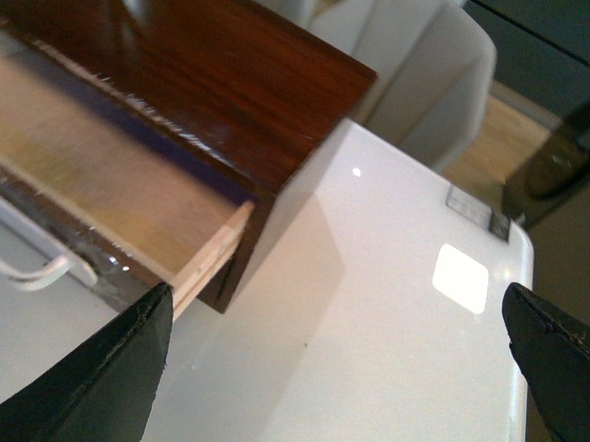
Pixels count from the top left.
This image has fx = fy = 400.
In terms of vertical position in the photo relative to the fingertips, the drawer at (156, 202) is further up.
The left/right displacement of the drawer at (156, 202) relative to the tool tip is 5.4 inches to the left.
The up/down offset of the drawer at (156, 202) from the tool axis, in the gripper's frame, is 4.0 inches down.
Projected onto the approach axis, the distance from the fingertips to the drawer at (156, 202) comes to 9.0 inches.
